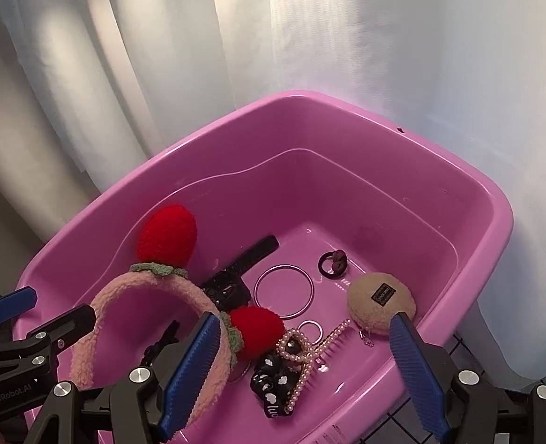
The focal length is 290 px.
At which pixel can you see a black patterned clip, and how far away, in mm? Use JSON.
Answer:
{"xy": [273, 382], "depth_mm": 237}

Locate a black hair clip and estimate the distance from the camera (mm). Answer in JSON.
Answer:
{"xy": [239, 266], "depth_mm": 363}

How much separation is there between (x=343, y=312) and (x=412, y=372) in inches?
9.23

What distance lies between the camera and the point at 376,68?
19.6 centimetres

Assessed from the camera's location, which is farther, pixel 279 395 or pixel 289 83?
pixel 289 83

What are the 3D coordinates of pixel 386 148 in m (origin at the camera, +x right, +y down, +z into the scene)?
(0.092, -0.063, 0.220)

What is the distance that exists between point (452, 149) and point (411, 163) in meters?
0.06

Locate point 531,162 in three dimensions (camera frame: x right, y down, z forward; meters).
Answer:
(0.175, -0.048, 0.137)

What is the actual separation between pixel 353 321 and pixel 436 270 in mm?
113

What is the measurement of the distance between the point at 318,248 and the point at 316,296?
6.9cm

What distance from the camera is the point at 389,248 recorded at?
0.912 feet

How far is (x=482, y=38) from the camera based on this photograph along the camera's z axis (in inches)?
5.47

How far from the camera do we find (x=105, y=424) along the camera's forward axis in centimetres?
5.9

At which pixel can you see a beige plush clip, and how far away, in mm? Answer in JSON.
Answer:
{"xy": [380, 300], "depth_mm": 267}

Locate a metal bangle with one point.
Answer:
(284, 291)

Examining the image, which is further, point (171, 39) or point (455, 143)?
point (171, 39)

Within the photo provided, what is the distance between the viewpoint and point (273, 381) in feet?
0.78

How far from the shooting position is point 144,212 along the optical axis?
0.840 feet

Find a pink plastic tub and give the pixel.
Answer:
[482, 230]

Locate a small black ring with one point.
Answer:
(332, 264)

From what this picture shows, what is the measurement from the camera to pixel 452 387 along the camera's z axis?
0.201 ft

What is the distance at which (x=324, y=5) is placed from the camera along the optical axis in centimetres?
18.1
